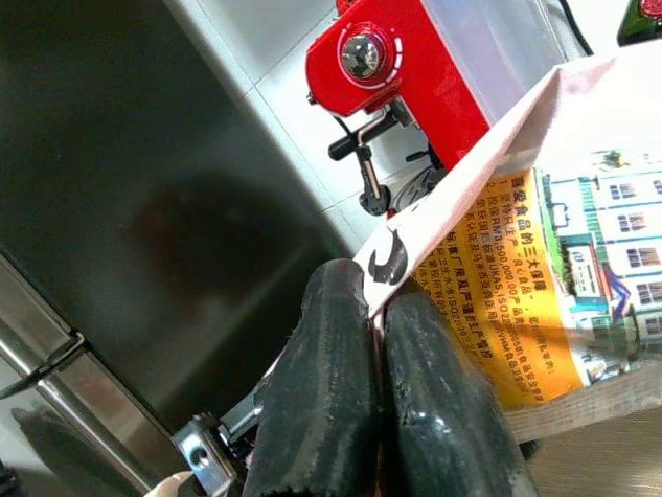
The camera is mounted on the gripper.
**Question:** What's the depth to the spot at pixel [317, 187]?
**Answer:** about 86.4 cm

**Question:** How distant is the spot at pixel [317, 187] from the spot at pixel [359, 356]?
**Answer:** about 81.3 cm

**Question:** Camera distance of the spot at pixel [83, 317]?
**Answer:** about 49.9 cm

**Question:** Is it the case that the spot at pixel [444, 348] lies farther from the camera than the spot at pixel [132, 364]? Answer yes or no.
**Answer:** no

